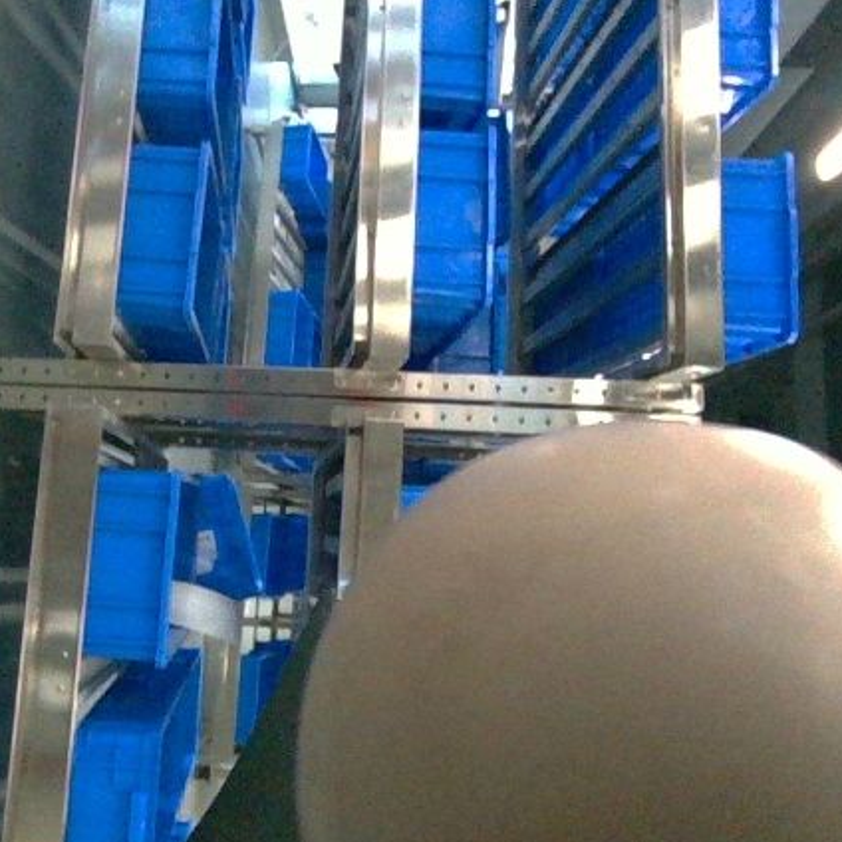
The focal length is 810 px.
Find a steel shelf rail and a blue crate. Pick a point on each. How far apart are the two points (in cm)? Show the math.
Steel shelf rail: at (686, 44), depth ≈ 145.4 cm
Blue crate: at (143, 521), depth ≈ 142.7 cm
Gap in the image plane ≈ 130.8 cm
Depth gap = 145.4 - 142.7 = 2.7 cm
Distance = √(gap in the image plane² + depth gap²) = √(130.8² + 2.7²) = 130.8 cm
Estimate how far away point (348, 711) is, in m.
0.076
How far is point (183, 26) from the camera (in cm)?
155.9
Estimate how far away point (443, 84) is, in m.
1.503
